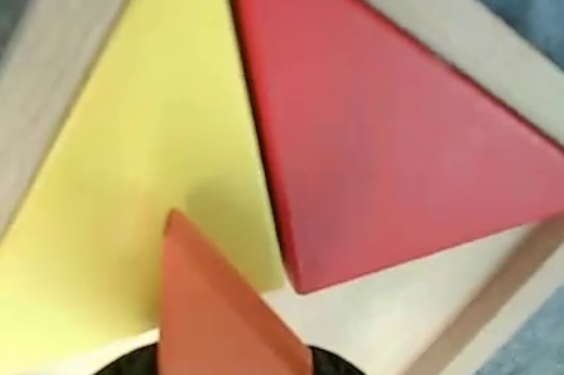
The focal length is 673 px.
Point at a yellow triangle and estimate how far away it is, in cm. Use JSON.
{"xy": [116, 212], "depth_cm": 10.7}
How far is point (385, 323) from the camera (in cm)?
15.2
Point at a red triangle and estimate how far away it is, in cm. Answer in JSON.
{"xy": [383, 136], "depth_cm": 11.3}
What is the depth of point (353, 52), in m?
0.102
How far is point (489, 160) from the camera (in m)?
0.123
